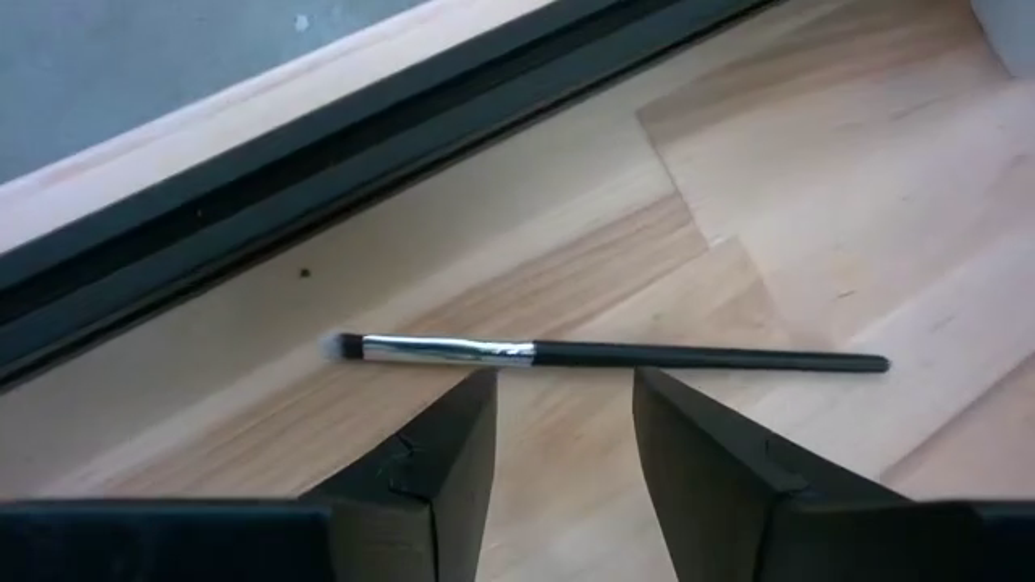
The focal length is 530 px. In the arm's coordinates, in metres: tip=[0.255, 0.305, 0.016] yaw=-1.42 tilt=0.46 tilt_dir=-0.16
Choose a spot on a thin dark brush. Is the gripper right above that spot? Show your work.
Thin dark brush: pixel (615, 354)
Going straight down, the gripper lands at: (545, 379)
Offset right in the picture ≈ 0.018 m
Offset up in the picture ≈ 0.006 m
Picture right, in the arm's axes = (cos(yaw), sin(yaw)) = (cos(-1.42), sin(-1.42)) = (0.150, -0.989)
Picture up, in the arm's axes = (-sin(yaw), cos(yaw)) = (0.989, 0.150)
Move = offset right · picture right + offset up · picture up = 0.018 · (0.150, -0.989) + 0.006 · (0.989, 0.150) = (0.009, -0.017) m
Goal = tip + move = (0.255, 0.305) + (0.009, -0.017) = (0.264, 0.288) m
Length of the move = √(0.009² + (-0.017)²) = 0.019 m
Lined up (within 0.02 m)? 0.019 < 0.02, so yes
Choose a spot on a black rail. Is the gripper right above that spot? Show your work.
Black rail: pixel (324, 162)
Going straight down, the gripper lands at: (545, 379)
Offset right in the picture ≈ -0.053 m
Offset up in the picture ≈ 0.050 m
Picture right, in the arm's axes = (cos(yaw), sin(yaw)) = (cos(-1.42), sin(-1.42)) = (0.150, -0.989)
Picture up, in the arm's axes = (-sin(yaw), cos(yaw)) = (0.989, 0.150)
Move = offset right · picture right + offset up · picture up = -0.053 · (0.150, -0.989) + 0.050 · (0.989, 0.150) = (0.042, 0.060) m
Goal = tip + move = (0.255, 0.305) + (0.042, 0.060) = (0.297, 0.365) m
Length of the move = √(0.042² + 0.060²) = 0.073 m
Lined up (within 0.02 m)? 0.073 ≥ 0.02, so no
